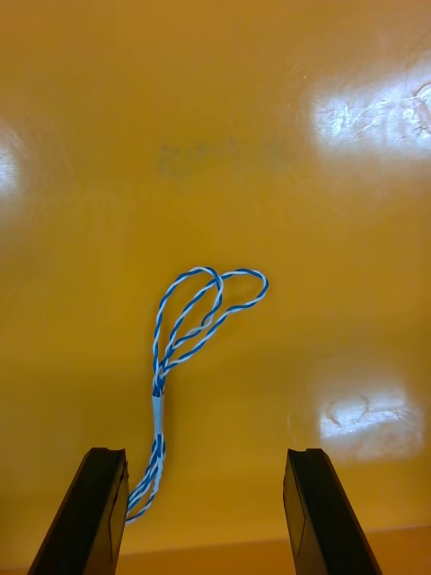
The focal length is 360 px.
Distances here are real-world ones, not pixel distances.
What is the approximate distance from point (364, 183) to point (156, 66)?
0.090 m

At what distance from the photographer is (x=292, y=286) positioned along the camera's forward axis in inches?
5.98

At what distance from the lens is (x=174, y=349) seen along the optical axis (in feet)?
0.517

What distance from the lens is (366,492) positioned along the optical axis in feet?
0.620

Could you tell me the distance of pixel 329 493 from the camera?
0.276ft

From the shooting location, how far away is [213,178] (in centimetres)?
13.8

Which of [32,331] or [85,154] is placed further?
[32,331]

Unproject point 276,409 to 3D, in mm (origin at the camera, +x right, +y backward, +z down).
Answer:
(33, -170, 59)

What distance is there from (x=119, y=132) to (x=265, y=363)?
0.114m

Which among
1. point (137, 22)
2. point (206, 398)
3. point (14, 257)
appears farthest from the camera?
point (206, 398)

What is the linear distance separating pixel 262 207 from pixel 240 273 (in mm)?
28

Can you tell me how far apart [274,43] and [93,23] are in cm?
6.4

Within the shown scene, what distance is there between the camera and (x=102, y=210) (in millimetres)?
140

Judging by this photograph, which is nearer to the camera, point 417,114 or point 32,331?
point 417,114

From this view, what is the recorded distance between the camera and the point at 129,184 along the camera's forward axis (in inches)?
5.40

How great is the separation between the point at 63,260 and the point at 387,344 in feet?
0.485

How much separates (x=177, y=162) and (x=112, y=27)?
0.163 ft

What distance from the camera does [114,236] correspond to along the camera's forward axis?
0.469ft

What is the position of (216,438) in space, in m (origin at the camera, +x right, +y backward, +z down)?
(0.004, -0.174, 0.075)

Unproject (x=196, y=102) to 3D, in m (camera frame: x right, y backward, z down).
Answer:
(-0.004, -0.130, -0.068)

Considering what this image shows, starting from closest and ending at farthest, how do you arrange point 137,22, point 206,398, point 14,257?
point 137,22
point 14,257
point 206,398

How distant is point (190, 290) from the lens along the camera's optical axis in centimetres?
15.0

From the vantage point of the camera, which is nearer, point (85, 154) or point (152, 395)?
point (85, 154)
